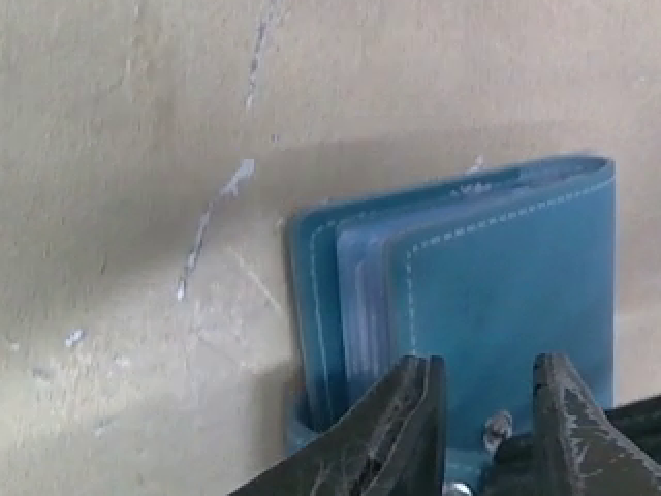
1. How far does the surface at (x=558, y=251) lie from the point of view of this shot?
approx. 7.8 in
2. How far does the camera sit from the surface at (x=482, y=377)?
approx. 7.5 in
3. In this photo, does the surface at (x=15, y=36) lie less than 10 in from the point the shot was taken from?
yes
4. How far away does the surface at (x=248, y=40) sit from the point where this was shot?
approx. 6.8 in
